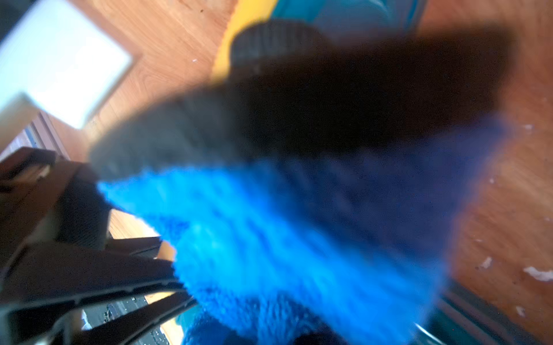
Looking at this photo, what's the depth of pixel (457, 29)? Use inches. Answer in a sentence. The distance between the lens and pixel (457, 29) is 4.2 in.
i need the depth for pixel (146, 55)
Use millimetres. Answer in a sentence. The camera sees pixel (146, 55) at a depth of 214 mm.
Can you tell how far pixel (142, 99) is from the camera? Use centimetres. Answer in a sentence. The camera is separated from pixel (142, 99) by 21.9 cm.
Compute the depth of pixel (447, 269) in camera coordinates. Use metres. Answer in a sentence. From where the picture was taken, pixel (447, 269) is about 0.109 m away.
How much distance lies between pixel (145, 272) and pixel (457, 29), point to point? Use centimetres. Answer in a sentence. The real-world distance between pixel (145, 272) and pixel (457, 29) is approximately 19.7 cm.
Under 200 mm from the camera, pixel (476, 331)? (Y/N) Y
